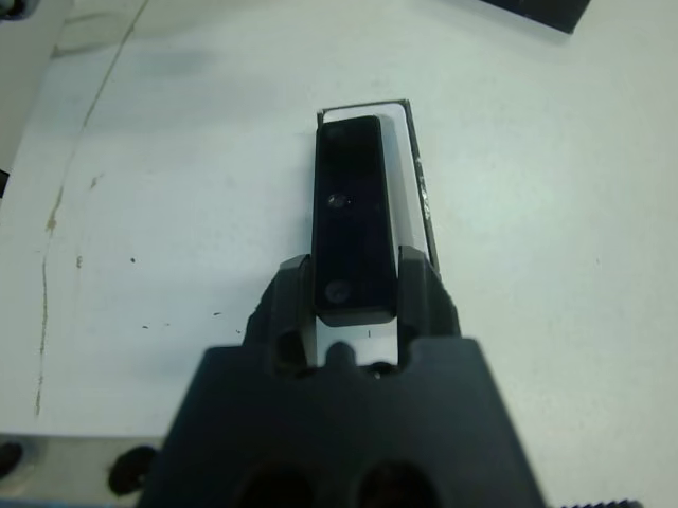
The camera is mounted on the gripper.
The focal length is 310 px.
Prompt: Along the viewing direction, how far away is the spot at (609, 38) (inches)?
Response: Close to 7.8 in.

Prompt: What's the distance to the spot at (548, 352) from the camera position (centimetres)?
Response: I'd say 14.8 cm.

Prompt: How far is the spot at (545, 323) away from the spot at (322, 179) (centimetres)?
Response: Just about 12.5 cm.

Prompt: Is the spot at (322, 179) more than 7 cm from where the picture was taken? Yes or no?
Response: yes

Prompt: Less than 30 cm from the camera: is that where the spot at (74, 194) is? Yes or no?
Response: yes

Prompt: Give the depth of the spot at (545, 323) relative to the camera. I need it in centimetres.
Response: It's about 15.1 cm away.

